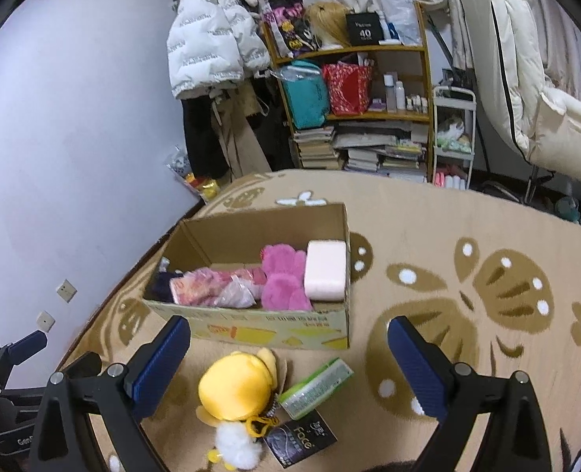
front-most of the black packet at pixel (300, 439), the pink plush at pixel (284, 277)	black packet
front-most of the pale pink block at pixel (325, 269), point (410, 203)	pale pink block at pixel (325, 269)
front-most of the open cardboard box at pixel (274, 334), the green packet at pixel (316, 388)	green packet
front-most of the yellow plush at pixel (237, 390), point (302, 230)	yellow plush at pixel (237, 390)
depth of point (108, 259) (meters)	0.984
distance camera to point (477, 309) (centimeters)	24.5
